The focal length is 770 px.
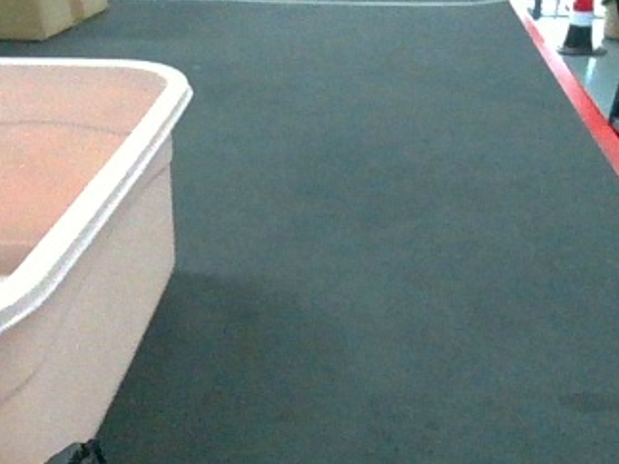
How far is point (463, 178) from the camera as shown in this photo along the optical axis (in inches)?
29.55

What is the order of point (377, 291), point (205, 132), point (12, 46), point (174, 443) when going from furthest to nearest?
point (12, 46) > point (205, 132) > point (377, 291) > point (174, 443)

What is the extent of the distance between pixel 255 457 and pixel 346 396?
72 mm

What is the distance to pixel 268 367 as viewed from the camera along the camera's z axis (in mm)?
474

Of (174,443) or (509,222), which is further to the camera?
(509,222)

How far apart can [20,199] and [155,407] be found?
20.4 cm

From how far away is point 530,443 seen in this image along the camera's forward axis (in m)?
0.41

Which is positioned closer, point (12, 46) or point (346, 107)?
point (346, 107)

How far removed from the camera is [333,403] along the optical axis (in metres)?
0.44

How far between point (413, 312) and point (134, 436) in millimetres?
211

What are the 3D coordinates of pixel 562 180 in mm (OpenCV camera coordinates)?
(247, -50, 745)

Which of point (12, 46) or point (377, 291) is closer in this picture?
point (377, 291)

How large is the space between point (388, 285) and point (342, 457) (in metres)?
0.19

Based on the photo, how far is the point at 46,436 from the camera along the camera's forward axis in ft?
1.09

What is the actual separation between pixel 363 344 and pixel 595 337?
15.6cm

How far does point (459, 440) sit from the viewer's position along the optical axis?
41.4 cm

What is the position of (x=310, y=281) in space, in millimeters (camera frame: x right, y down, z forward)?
(1, 38, 569)

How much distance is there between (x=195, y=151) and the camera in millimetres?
809

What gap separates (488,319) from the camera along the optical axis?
521 millimetres

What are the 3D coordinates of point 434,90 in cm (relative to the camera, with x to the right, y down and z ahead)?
(16.1, -18.0, 99.5)

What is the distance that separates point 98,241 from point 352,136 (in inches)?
20.04

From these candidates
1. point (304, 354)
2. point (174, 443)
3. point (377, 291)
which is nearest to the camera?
point (174, 443)

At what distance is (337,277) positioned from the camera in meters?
0.57
